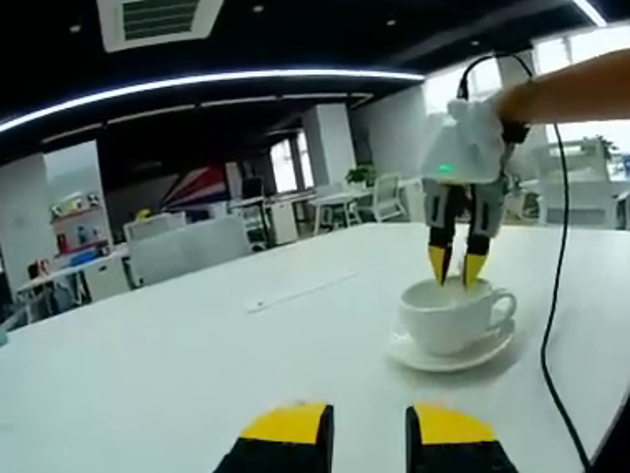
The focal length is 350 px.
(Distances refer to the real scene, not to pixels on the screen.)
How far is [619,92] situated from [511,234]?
627mm

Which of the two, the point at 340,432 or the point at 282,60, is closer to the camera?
the point at 340,432

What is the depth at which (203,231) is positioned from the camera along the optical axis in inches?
51.76

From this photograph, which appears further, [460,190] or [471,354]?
[460,190]

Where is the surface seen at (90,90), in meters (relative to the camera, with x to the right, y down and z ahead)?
(-2.519, -1.586, 3.011)

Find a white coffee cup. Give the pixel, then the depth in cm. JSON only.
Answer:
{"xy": [453, 312], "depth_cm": 30.5}

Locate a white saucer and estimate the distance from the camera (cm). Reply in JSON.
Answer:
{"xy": [451, 351], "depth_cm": 32.0}

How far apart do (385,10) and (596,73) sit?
352.0 centimetres

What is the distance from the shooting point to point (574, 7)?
2507 mm

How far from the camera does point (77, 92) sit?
2.910 metres

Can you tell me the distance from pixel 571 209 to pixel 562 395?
1.828 metres

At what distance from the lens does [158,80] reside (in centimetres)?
340.0

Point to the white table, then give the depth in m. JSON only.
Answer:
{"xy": [151, 399], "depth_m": 0.374}

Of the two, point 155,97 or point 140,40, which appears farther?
point 155,97

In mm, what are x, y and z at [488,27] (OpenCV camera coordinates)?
(2075, -2671, 3420)

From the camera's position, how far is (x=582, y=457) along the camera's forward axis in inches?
5.92

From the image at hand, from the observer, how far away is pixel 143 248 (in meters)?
1.198

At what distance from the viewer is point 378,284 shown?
645 mm

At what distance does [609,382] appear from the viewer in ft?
0.675

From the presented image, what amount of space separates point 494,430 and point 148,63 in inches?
152.85
